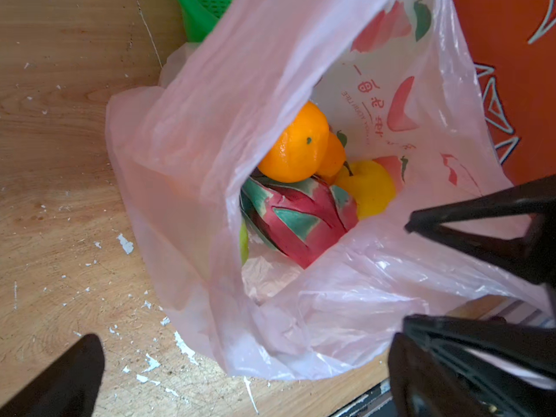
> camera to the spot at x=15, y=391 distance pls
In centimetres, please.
~22.5cm.
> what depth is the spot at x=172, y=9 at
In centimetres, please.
~32.6cm.
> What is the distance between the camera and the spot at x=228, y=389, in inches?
~12.2in.
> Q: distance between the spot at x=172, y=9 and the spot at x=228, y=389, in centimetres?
~40.5cm.
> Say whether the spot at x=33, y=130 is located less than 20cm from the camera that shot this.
No.
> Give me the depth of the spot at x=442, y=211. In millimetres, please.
~189mm.
